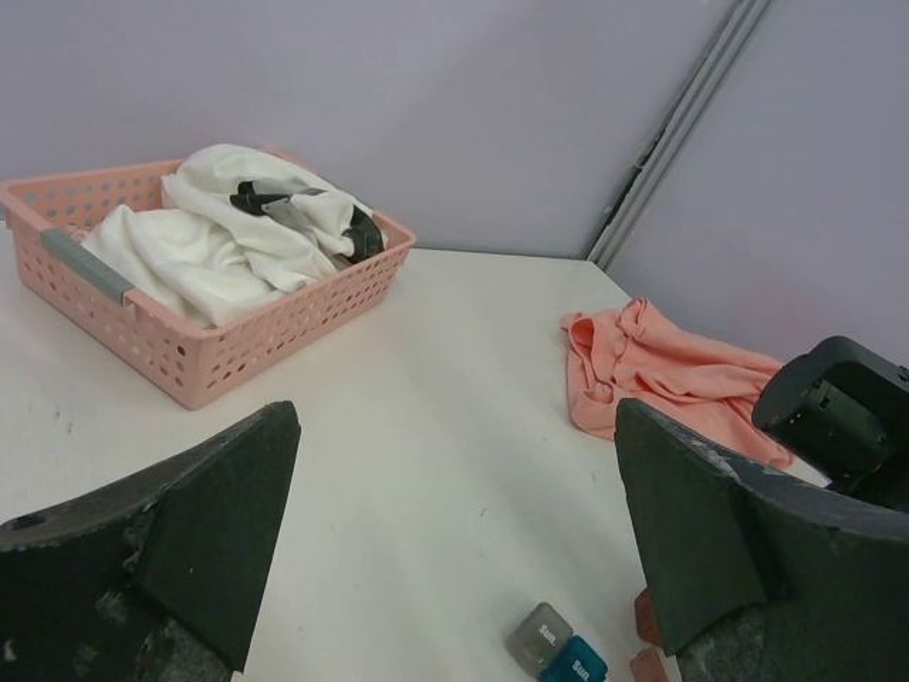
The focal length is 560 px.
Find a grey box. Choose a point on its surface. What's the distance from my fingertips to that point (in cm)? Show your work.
Where the fingertips would meet: pixel (454, 411), depth ≈ 14.9 cm
Grey box: pixel (544, 632), depth ≈ 35.1 cm
Forward = object depth - fingertip depth = 35.1 - 14.9 = 20.2 cm
Right of the fingertips ≈ 5.4 cm
Down from the fingertips ≈ 16.8 cm
Total distance = sqrt(forward^2 + right^2 + down^2) = sqrt(20.2^2 + 5.4^2 + 16.8^2) = 26.8 cm
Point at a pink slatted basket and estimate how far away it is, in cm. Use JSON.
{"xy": [193, 363], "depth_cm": 37.4}
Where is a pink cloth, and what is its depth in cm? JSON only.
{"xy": [629, 354], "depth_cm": 68.5}
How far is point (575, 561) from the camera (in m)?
0.435
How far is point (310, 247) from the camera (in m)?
0.489
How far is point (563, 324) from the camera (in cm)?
71.7
